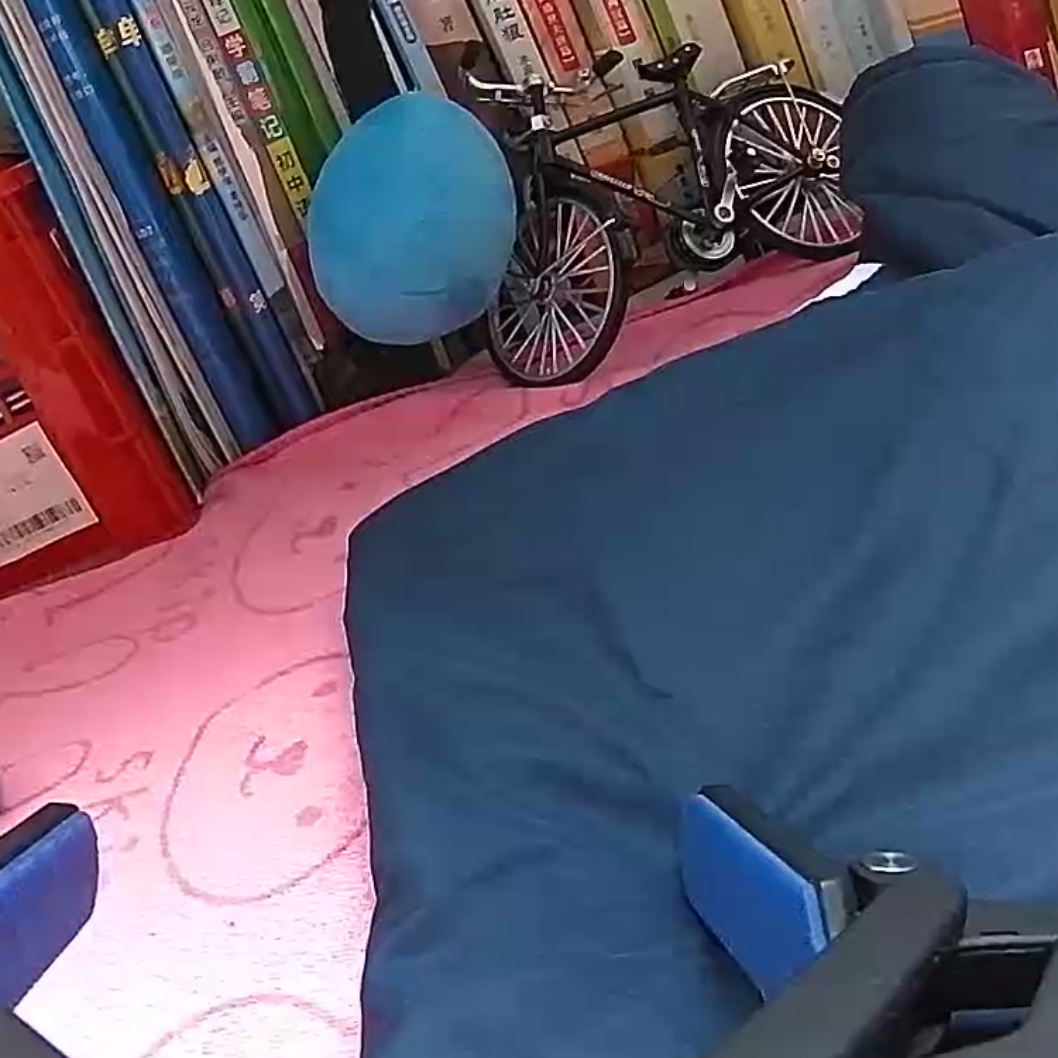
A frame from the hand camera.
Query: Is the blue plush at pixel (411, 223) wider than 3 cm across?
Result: Yes.
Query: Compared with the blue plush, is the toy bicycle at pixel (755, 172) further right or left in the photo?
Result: Right.
